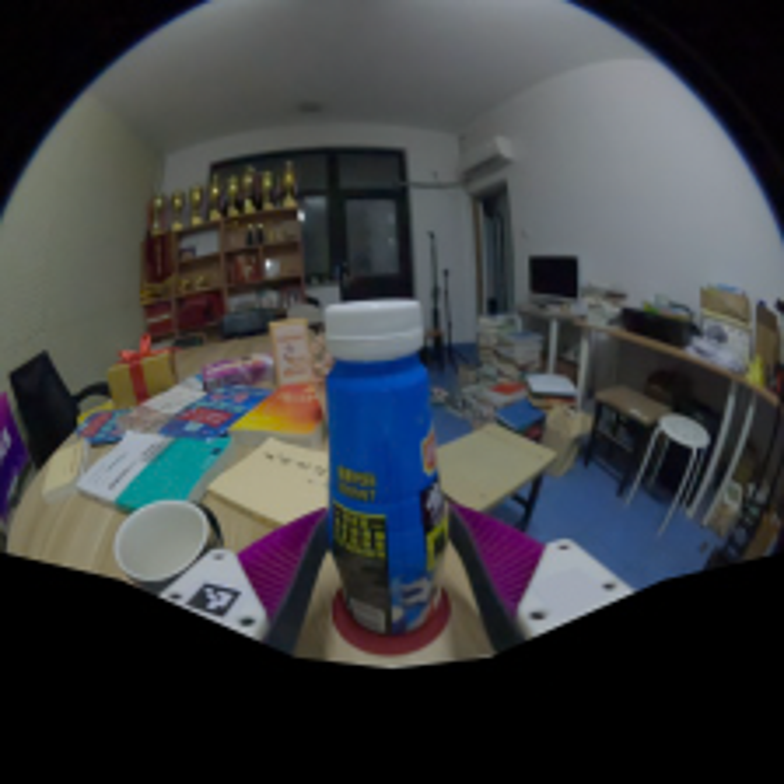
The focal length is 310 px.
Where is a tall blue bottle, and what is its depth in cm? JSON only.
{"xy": [386, 509], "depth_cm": 11.0}
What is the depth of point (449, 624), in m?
0.16
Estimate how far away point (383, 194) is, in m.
3.02
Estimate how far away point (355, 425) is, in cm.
10.5
